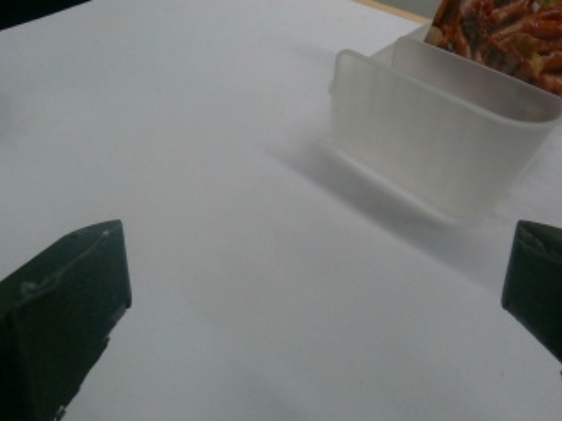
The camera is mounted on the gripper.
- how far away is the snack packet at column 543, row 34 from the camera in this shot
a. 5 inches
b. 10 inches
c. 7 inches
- b. 10 inches
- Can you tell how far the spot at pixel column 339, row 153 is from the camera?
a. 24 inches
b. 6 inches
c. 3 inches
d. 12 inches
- d. 12 inches
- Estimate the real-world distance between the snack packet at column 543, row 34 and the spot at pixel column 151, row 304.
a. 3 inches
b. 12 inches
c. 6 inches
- b. 12 inches
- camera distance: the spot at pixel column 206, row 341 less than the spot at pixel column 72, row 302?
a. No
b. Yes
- a. No
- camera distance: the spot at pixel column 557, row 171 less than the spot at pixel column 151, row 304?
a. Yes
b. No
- b. No
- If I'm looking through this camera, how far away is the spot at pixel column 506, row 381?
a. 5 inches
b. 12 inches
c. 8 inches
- c. 8 inches
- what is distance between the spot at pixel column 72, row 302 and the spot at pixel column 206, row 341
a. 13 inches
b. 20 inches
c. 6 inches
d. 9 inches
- c. 6 inches
